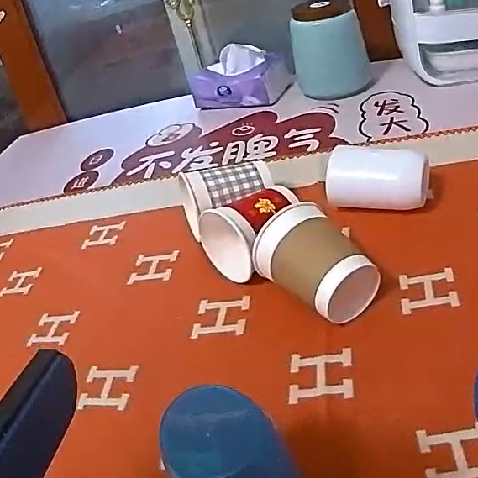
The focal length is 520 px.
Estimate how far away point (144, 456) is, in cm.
33.7
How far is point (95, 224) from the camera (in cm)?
61.5
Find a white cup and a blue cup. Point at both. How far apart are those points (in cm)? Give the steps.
White cup: pixel (362, 176), depth ~ 48.6 cm
Blue cup: pixel (222, 449), depth ~ 21.9 cm
Offset in the image plane ~ 18.2 cm
Depth offset = 48.6 - 21.9 = 26.7 cm
Total distance = sqrt(offset in the image plane**2 + depth offset**2) = sqrt(18.2**2 + 26.7**2) = 32.3 cm
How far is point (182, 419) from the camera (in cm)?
23.8
